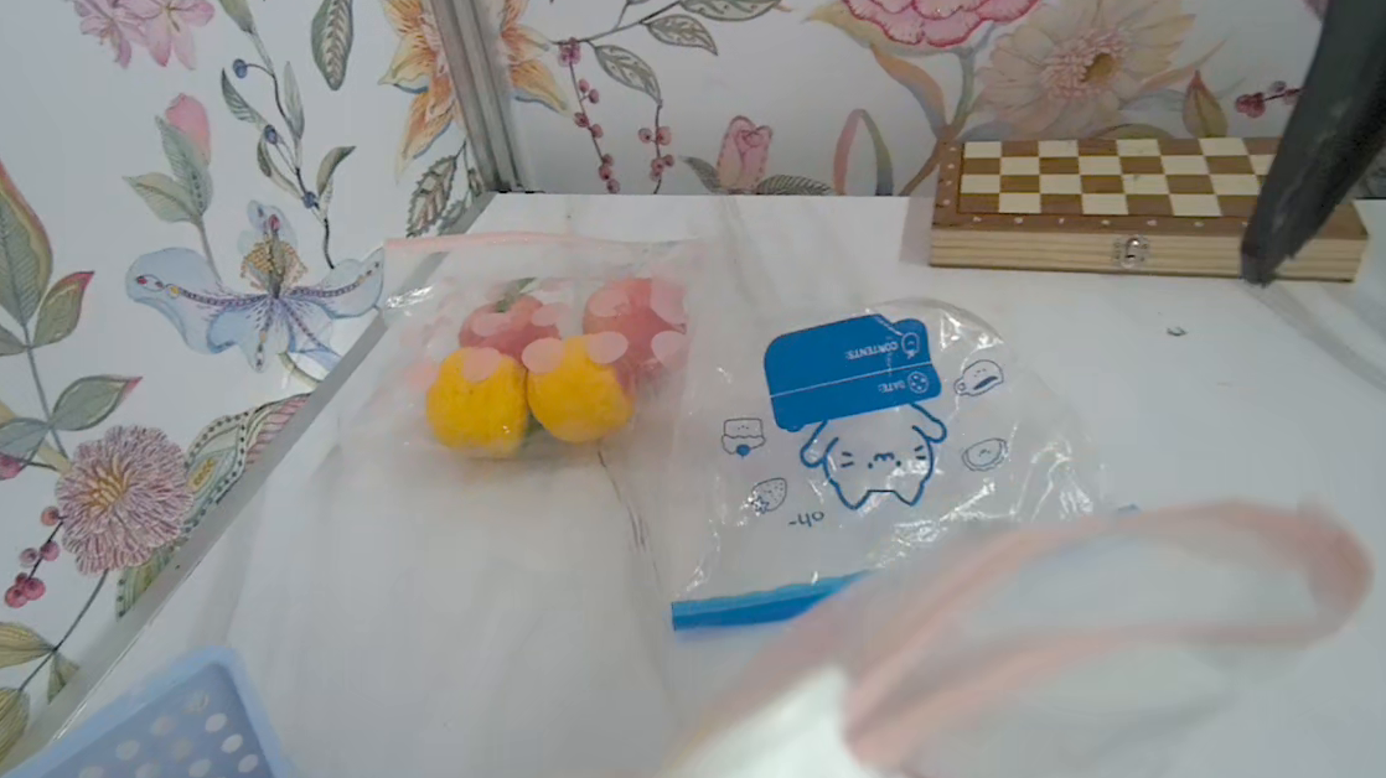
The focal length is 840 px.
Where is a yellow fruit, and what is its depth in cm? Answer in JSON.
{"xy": [477, 420], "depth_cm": 47.9}
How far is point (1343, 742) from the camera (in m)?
0.321
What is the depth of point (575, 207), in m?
0.754
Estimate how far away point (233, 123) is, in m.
0.587
